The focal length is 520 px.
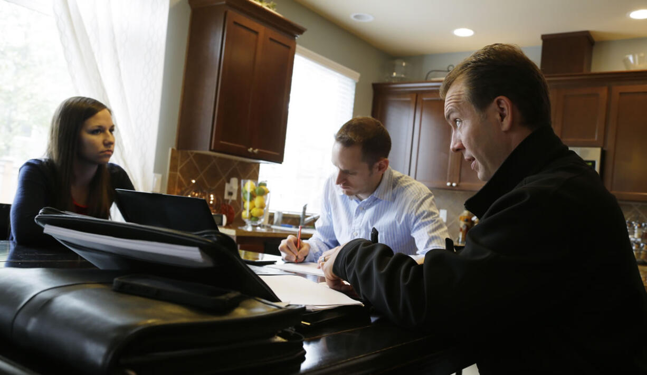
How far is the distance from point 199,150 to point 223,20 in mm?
915

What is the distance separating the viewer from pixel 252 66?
12.5 ft

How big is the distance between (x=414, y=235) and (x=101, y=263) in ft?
4.67

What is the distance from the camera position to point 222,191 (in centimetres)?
409

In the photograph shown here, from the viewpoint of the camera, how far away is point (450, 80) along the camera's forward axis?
1.20m

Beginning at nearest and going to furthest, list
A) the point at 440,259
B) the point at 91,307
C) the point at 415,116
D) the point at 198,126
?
the point at 91,307 → the point at 440,259 → the point at 198,126 → the point at 415,116

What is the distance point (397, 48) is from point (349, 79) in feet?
2.63

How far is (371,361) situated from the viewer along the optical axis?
67 centimetres

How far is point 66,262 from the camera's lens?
1.21m

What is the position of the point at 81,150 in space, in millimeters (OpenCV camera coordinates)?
(-1072, -164, 2307)

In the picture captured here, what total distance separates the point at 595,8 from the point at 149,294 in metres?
4.62

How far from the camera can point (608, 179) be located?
4.55 meters

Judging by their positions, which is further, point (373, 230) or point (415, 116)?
point (415, 116)

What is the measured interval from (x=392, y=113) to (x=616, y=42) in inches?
87.7

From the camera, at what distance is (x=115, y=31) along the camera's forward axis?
326cm

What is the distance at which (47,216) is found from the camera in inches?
29.9

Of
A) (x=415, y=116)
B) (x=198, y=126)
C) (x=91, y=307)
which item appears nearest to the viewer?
(x=91, y=307)

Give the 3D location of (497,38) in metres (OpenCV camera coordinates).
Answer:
(1.71, -1.46, 5.11)

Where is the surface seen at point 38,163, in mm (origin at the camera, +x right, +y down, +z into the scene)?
(-1151, -96, 2102)

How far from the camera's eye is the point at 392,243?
2160 millimetres

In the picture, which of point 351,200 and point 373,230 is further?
point 351,200

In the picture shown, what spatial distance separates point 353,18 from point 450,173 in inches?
70.9
